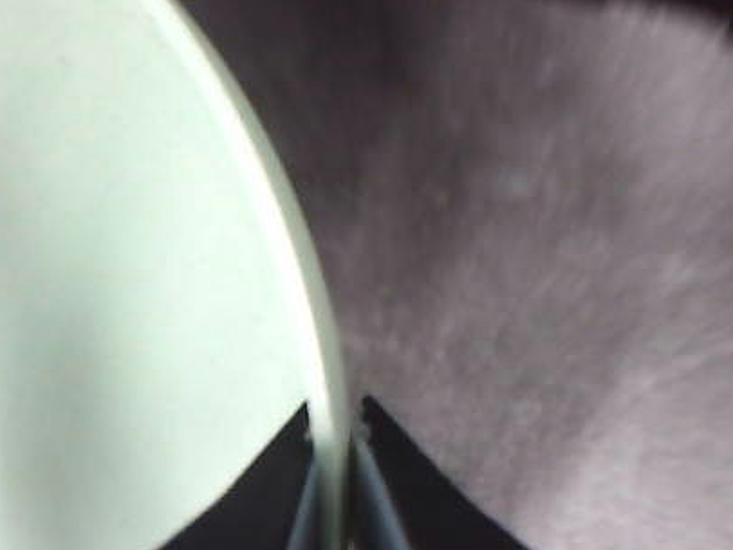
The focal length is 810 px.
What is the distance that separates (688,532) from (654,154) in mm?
86

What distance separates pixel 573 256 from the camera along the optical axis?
194mm

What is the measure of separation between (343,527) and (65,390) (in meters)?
0.107

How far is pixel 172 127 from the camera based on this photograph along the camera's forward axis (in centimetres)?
15.1

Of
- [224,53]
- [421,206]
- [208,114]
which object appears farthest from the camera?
[224,53]

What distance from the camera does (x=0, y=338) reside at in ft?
0.670

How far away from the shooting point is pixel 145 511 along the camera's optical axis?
178mm

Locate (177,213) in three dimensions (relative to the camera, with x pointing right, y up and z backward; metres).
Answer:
(-0.037, 0.012, -0.158)

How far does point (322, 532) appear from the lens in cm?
11.0

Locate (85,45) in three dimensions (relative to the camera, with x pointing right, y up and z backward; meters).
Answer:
(-0.055, 0.045, -0.158)

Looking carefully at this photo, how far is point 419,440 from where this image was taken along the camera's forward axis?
208mm

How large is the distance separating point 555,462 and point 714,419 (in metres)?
0.037

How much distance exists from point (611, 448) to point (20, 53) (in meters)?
0.158

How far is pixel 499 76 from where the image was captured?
200 mm

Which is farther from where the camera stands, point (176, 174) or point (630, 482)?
point (630, 482)

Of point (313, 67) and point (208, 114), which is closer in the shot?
point (208, 114)

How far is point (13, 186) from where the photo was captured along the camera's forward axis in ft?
0.625

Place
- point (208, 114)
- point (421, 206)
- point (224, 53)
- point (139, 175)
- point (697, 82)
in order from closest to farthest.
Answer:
point (208, 114) < point (139, 175) < point (697, 82) < point (421, 206) < point (224, 53)

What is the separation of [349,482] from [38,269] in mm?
114

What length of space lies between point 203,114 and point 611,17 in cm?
10.2

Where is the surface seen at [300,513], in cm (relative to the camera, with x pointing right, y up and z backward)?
(-0.8, -2.8, -9.4)

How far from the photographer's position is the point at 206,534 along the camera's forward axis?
0.088 meters

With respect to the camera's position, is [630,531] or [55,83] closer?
[55,83]
